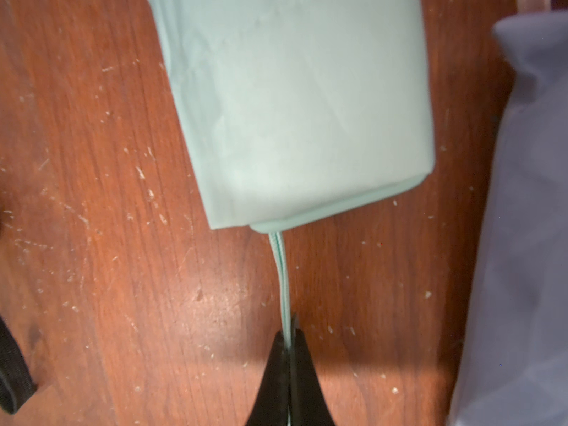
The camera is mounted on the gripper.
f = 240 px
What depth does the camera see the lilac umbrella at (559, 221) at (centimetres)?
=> 5.5 centimetres
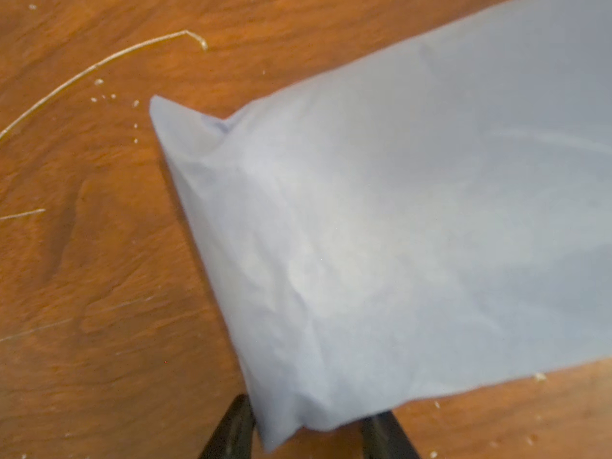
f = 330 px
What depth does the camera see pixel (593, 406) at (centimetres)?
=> 8.9 centimetres
